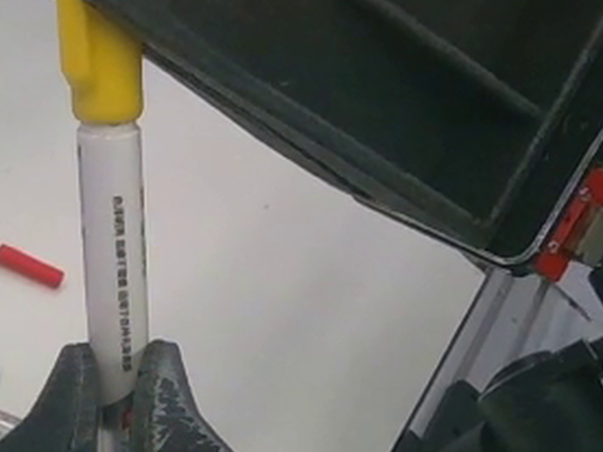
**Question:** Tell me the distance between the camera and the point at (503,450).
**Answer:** 48.2cm

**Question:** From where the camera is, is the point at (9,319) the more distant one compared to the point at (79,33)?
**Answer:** yes

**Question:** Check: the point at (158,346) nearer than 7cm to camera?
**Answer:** no

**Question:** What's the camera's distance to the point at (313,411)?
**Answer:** 54.4cm

